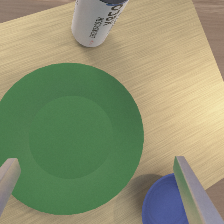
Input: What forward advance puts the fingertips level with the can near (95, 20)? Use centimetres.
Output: 17.2 cm
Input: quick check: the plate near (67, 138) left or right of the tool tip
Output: Left
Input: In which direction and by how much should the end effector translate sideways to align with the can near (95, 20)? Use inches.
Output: 0.5 in to the left
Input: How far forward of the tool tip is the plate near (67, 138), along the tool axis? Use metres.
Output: 0.167 m
